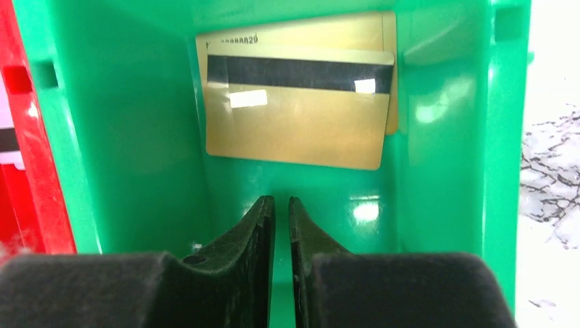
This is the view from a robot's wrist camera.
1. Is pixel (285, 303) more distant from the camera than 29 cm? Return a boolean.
False
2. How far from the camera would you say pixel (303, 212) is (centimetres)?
About 11.8 cm
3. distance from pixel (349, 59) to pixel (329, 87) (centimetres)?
About 1.5 cm
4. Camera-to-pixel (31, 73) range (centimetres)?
About 7.5 cm
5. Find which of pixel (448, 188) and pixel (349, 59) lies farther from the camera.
Pixel (349, 59)
